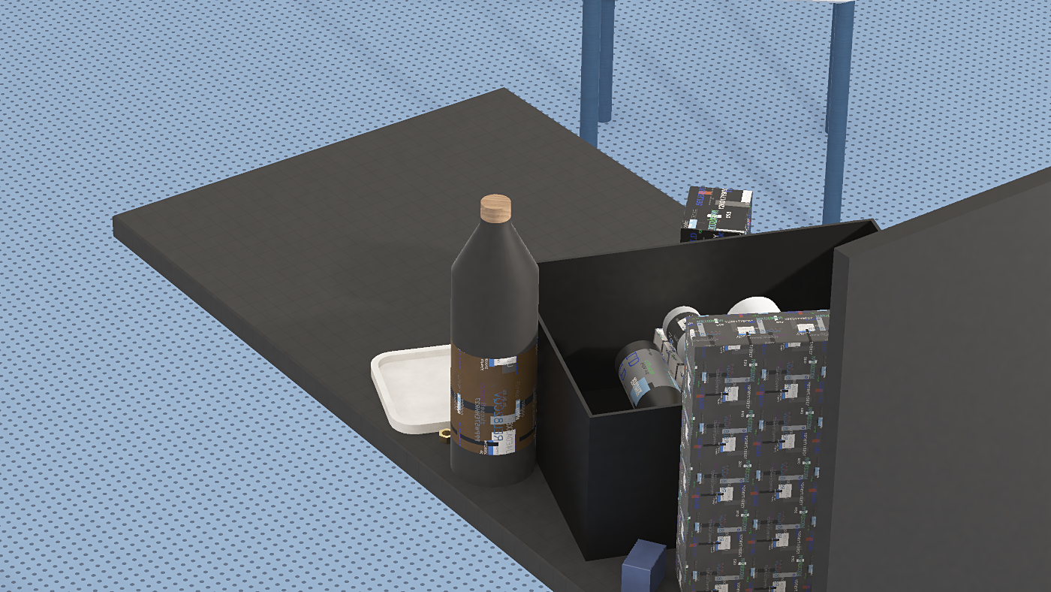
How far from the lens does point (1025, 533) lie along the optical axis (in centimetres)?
339.4

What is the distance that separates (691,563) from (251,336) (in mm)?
686

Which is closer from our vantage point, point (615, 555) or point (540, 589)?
point (615, 555)

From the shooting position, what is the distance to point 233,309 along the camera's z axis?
4.067m

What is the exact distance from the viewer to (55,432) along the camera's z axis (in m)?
5.269

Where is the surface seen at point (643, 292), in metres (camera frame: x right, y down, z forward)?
(0.124, -0.004, 3.883)

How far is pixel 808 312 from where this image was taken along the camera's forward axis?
351.1 cm

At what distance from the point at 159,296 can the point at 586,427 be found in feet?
6.871

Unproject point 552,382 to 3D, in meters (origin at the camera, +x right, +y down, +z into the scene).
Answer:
(0.027, 0.086, 3.709)

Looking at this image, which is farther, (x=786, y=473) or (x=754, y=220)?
(x=754, y=220)

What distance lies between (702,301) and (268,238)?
56.6 cm

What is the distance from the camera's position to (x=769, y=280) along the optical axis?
3919mm

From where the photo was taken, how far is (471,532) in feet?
16.634

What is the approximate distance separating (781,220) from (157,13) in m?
1.249

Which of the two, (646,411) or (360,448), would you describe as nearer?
(646,411)

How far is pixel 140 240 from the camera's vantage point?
4200mm

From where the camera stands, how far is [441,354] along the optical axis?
156.83 inches
